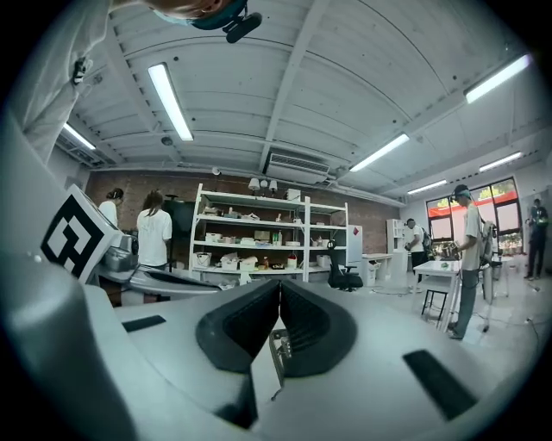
Can you tell how far the spot at 292,266 is from the camera? 2.37 m
Between the spot at 243,108 and the spot at 354,200, how far is it? 3.74 m
What's the depth to the spot at 332,201? 3.47 m
How far is the spot at 361,161 from me, looking through this camera? 1.96 m
Give the depth of the spot at 354,200 relative to the camera. 3.69 m
Which of the spot at 204,129 and the spot at 243,108 is at the greater distance from the camera? the spot at 204,129
What's the distance to the spot at 348,255 from the camera position? 2.61 m
